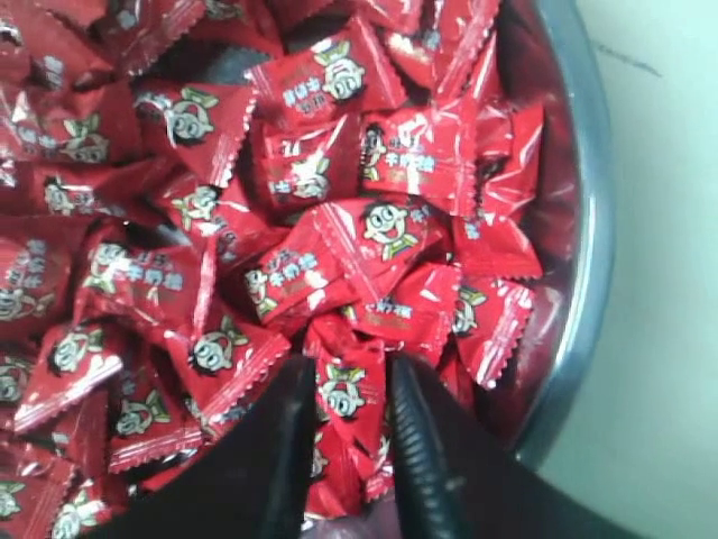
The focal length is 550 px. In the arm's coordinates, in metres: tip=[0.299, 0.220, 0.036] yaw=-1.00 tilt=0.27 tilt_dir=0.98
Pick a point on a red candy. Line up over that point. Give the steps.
Red candy: at (344, 75)
Spot straight below the gripper: (364, 355)
Error right in the image ≈ -0.008 m
Error up in the image ≈ 0.074 m
Image right, in the arm's axes = (cos(yaw), sin(yaw)) = (cos(-1.00), sin(-1.00)) = (0.540, -0.841)
Image up, in the arm's axes = (-sin(yaw), cos(yaw)) = (0.841, 0.540)
Move = error right · image right + error up · image up = -0.008 · (0.540, -0.841) + 0.074 · (0.841, 0.540) = (0.058, 0.047) m
Goal = tip + move = (0.299, 0.220) + (0.058, 0.047) = (0.357, 0.267) m
Distance to move = √(0.058² + 0.047²) = 0.075 m
Lined up before moving (within 0.02 m)? 0.075 ≥ 0.02, so no
